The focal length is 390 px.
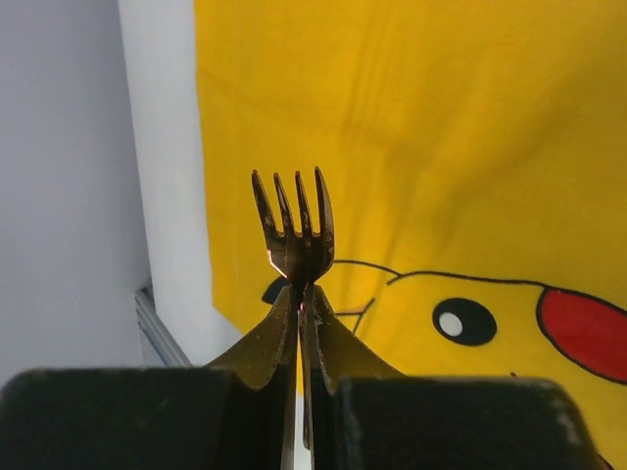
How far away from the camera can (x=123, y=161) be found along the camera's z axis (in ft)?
1.539

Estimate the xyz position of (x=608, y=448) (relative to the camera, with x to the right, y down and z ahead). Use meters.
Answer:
(0.100, 0.071, 0.128)

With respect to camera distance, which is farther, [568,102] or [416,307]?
[416,307]

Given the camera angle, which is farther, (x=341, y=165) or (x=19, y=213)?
(x=19, y=213)

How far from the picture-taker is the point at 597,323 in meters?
0.119

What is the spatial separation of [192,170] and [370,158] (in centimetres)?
18.8

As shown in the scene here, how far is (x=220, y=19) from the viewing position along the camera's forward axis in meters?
0.215

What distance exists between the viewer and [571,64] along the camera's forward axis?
0.339ft

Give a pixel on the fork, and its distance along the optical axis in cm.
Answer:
(305, 254), 14.0 cm

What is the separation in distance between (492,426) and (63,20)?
470mm

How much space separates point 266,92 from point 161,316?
42.7 centimetres

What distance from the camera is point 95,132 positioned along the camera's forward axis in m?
0.433

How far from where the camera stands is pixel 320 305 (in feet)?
0.383

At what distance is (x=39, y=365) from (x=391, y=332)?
595 millimetres

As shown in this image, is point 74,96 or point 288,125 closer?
point 288,125

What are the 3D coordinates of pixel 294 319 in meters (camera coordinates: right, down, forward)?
(-0.005, 0.022, 0.106)

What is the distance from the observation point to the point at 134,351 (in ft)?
2.227

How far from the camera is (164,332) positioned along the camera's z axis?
0.554m
